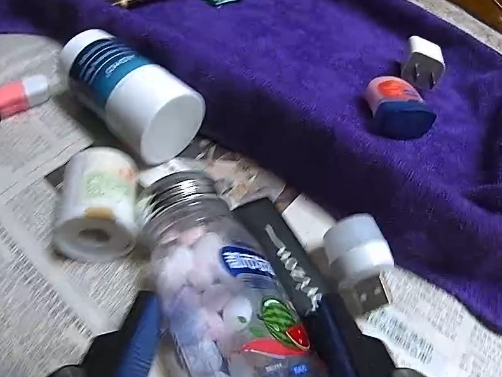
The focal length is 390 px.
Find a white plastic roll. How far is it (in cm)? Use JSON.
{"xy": [95, 206], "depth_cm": 12.0}
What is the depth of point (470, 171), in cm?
19.3
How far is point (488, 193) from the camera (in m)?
0.142
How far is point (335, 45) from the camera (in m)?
0.256
